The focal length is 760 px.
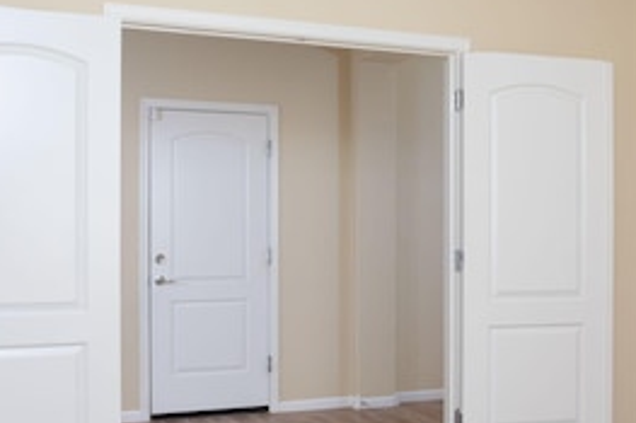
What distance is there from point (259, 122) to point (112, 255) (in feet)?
8.87

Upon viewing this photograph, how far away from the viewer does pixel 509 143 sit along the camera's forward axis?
3676 mm

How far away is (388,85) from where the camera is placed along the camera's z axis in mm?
5874

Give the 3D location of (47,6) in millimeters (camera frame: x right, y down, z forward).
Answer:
(-1104, -831, 3103)

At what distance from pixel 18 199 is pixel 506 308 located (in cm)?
225

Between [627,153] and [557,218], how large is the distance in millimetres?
685

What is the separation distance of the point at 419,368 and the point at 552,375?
232 centimetres

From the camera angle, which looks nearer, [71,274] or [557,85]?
[71,274]

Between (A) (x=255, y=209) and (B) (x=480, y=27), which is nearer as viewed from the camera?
(B) (x=480, y=27)

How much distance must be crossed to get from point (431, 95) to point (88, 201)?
3711 mm

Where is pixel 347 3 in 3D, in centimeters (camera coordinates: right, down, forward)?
(13, -96, 356)

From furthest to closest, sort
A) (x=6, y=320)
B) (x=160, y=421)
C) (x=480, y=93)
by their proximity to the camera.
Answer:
1. (x=160, y=421)
2. (x=480, y=93)
3. (x=6, y=320)

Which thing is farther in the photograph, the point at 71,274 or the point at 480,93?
the point at 480,93

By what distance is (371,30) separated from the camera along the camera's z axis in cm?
359

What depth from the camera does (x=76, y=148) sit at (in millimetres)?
3008

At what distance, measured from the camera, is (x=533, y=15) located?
3.95 metres

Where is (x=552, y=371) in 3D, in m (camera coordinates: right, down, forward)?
(1.15, 0.79, 3.69)

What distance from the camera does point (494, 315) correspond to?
3.62 metres

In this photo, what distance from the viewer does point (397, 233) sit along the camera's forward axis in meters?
5.92

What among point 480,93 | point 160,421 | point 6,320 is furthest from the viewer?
point 160,421

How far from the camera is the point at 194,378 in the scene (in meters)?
5.35

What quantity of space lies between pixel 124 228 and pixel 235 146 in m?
0.99

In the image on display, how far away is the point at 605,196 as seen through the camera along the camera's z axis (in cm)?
381
